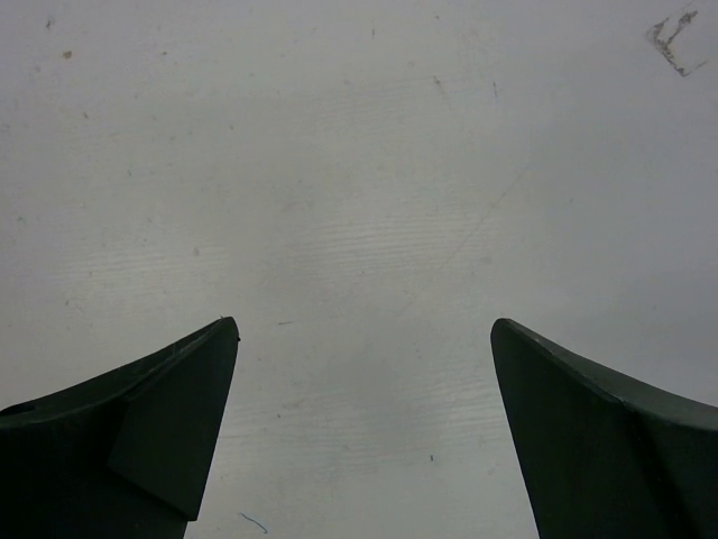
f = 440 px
viewer distance to point (340,115) (cm)	32.0
closer to viewer point (202,243) vs point (576,419)	point (576,419)
point (383,370) depth estimate (cm)	31.6
sensor-to-point (701,182) distance (cm)	31.9
point (583,216) observed depth (cm)	31.9
distance from point (340,115) to point (576,419) (cm)	28.0
